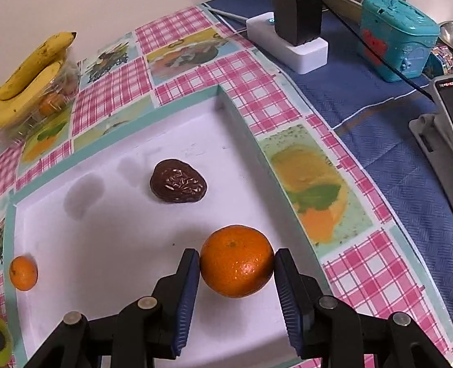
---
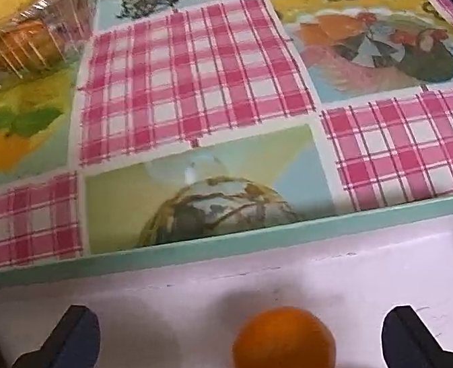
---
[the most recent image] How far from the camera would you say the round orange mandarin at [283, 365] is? 12.4 cm
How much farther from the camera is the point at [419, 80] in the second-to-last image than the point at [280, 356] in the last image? 10.0 cm
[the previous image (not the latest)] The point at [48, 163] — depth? 26.7 cm
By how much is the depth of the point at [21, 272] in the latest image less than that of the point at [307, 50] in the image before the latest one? 8.4 cm
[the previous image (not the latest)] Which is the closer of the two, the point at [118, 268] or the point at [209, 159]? The point at [118, 268]
